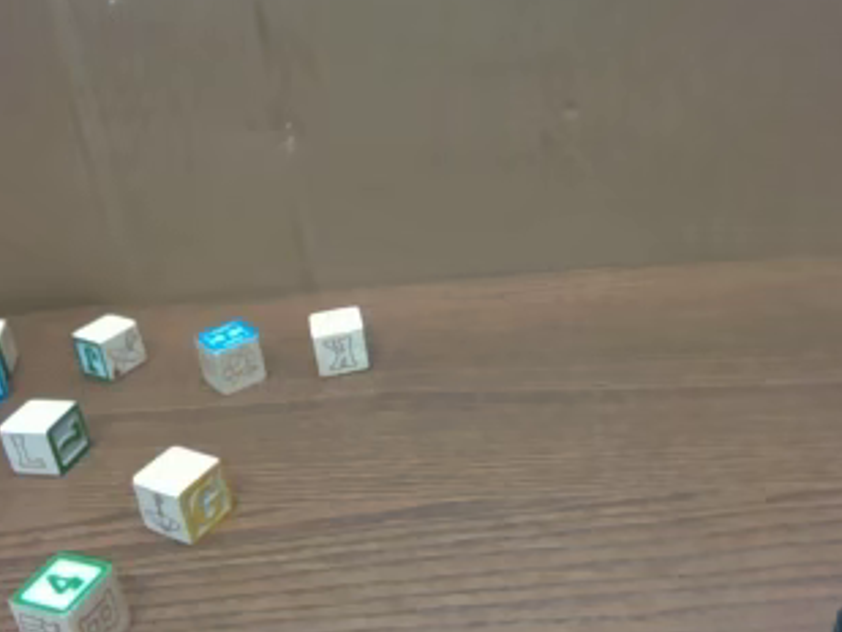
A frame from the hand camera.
Q: If this image were displayed normally, would the white teal-sided wooden cube near column 69, row 603 show up on the left or right half?
A: left
Q: Where would you grab the white teal-sided wooden cube near column 69, row 603, its left or right side, to pull it in toward the middle of the image?
A: right
